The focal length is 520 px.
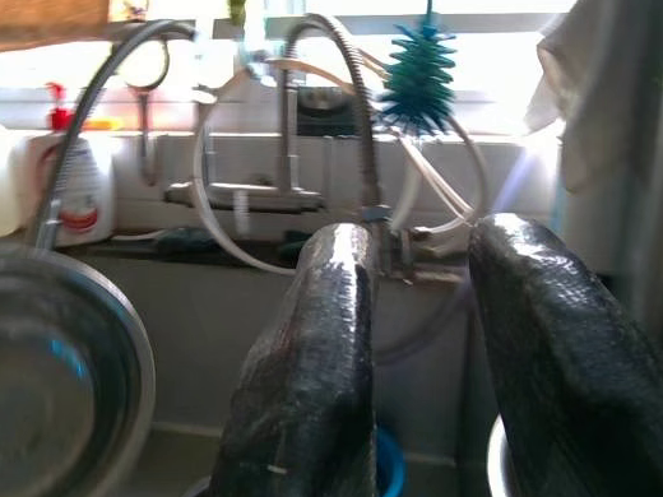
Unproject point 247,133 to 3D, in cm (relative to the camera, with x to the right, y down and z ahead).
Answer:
(-9.5, -13.3, 58.1)

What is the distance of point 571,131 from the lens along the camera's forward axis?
0.371m

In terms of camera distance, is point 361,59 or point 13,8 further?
point 13,8

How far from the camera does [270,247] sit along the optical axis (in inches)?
22.02

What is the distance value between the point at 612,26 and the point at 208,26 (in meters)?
0.372

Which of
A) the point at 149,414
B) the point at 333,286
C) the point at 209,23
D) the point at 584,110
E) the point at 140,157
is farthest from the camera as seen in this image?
the point at 140,157

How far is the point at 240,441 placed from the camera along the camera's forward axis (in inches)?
2.25

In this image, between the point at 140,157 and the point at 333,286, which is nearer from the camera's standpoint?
the point at 333,286

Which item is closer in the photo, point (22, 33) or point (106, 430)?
point (106, 430)

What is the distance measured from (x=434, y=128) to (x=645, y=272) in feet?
0.544

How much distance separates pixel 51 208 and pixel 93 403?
193mm

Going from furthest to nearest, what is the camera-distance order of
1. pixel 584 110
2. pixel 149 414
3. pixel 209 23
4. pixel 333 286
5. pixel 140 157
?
pixel 140 157, pixel 209 23, pixel 584 110, pixel 149 414, pixel 333 286

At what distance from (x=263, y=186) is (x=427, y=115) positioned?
25.6 centimetres

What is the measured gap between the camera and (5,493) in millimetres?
289

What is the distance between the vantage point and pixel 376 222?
0.363 m

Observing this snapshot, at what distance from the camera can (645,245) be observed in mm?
311

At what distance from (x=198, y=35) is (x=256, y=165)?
5.84 inches

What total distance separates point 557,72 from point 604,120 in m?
0.065

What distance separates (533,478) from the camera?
2.62 inches

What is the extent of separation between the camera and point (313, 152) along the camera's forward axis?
0.544m

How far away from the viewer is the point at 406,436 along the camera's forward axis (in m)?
0.553

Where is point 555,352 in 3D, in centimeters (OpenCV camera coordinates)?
(2.7, 1.2, 6.1)

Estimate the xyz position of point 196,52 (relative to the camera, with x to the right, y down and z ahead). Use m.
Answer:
(-0.137, -0.200, 0.516)
